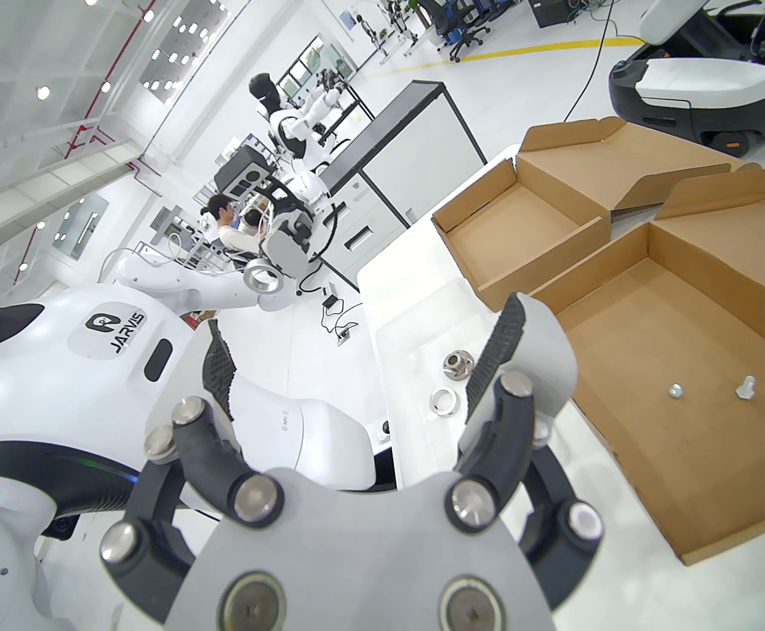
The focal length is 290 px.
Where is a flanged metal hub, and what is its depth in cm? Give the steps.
Pixel: (457, 364)
Edge pixels: (449, 378), (466, 352)
Span in pixels = √((466 − 449)² + (378 − 352)²) = 31 px
True span ≈ 5.5 cm
Depth = focal length × true span ÷ span in pixels = 290 × 5.5 ÷ 31 = 51.5 cm
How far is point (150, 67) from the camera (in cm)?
453.8
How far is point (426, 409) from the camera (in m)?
0.507
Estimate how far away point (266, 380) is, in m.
2.908
